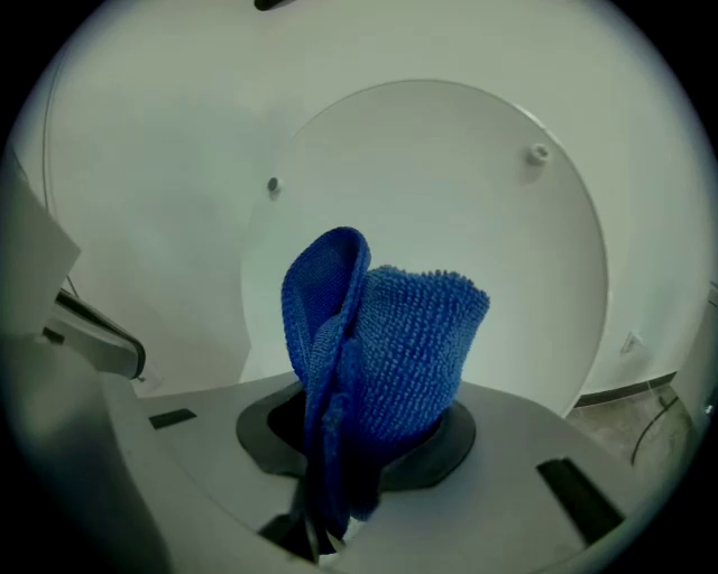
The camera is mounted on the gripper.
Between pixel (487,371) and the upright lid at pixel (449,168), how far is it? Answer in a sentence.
The actual distance between the upright lid at pixel (449,168) and pixel (487,371) is close to 20.0 cm.
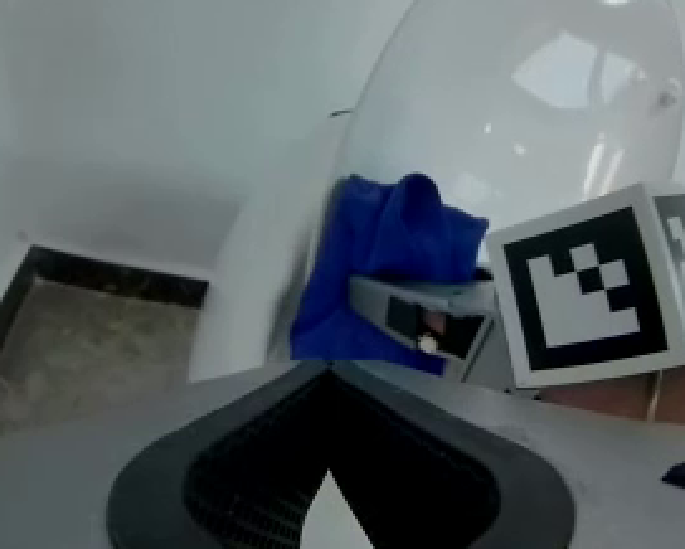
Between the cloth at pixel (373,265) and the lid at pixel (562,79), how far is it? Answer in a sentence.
The actual distance between the lid at pixel (562,79) and the cloth at pixel (373,265) is close to 23.7 cm.
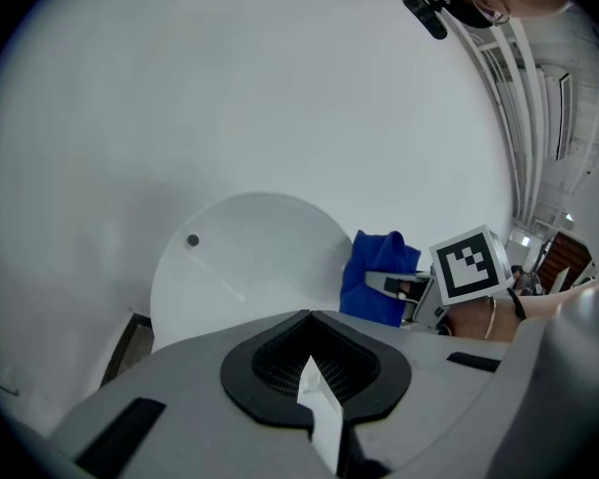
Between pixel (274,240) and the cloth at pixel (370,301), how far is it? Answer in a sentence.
The actual distance between the cloth at pixel (370,301) and pixel (274,240) is close to 18.7 cm.
